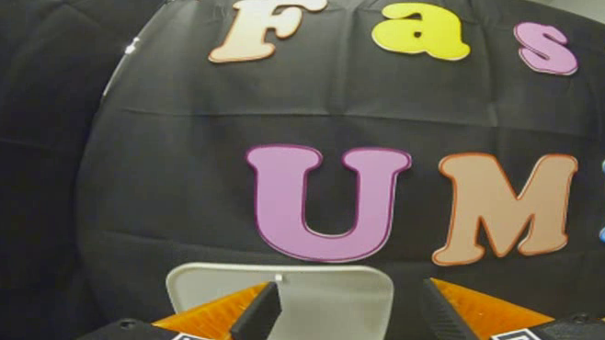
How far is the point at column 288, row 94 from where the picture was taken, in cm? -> 59.3
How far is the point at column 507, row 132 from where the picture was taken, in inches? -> 18.7
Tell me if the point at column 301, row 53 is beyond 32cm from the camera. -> yes
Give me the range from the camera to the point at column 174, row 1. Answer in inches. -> 27.8
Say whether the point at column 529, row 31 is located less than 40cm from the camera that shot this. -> no
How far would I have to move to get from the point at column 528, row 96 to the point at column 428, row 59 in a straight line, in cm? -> 24.9
